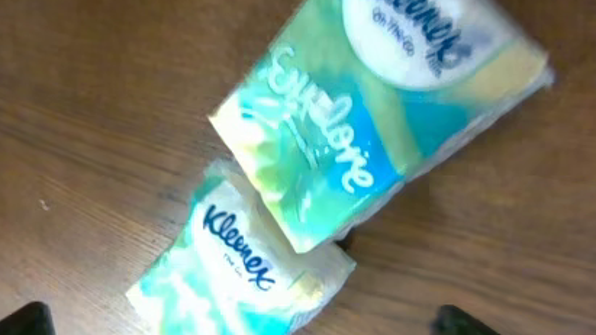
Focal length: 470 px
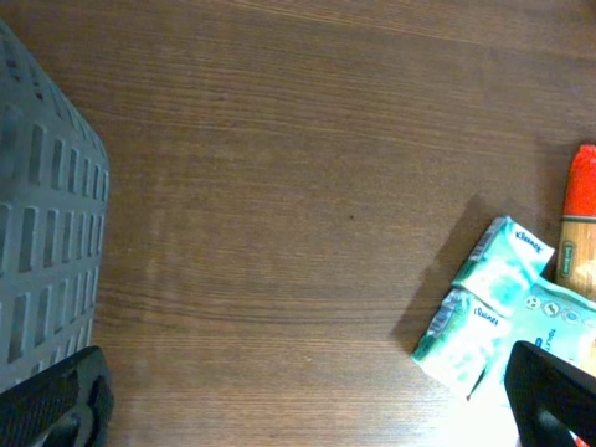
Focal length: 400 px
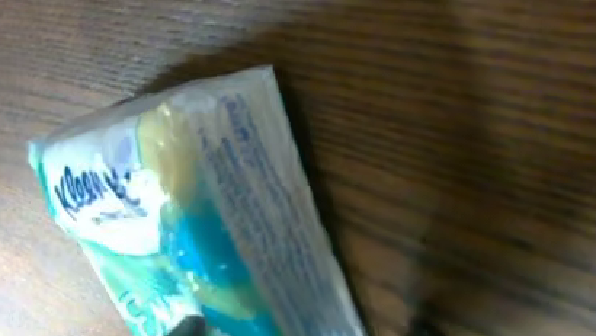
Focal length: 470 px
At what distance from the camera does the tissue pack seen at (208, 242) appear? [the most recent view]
7.4 centimeters

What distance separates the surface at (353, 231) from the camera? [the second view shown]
35.9 centimeters

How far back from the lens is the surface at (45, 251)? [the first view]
24.5 centimeters

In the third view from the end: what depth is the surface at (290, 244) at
13.3 centimeters

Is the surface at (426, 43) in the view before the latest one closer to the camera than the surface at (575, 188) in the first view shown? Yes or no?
No

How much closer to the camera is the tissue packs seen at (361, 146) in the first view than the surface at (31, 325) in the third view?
13.7 centimeters

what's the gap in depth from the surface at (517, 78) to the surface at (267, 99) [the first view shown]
2.7 centimeters

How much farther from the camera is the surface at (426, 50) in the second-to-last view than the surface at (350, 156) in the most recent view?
28.6 centimeters

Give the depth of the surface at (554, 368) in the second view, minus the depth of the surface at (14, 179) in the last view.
-10.2 centimeters

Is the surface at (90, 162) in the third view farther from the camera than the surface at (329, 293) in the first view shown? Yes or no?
No

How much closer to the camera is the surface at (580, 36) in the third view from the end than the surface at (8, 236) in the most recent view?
9.1 centimeters

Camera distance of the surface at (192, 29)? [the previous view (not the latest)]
34.3 centimeters

